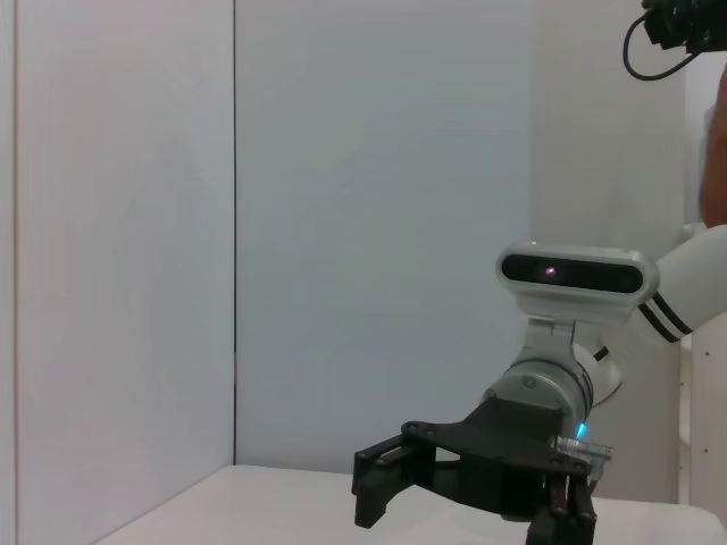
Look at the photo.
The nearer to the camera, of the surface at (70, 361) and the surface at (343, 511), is the surface at (70, 361).
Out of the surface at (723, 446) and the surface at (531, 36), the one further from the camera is the surface at (723, 446).
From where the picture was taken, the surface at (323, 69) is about 875mm away.
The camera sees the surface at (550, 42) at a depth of 1667mm.
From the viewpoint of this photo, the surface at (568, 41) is 1670mm away.
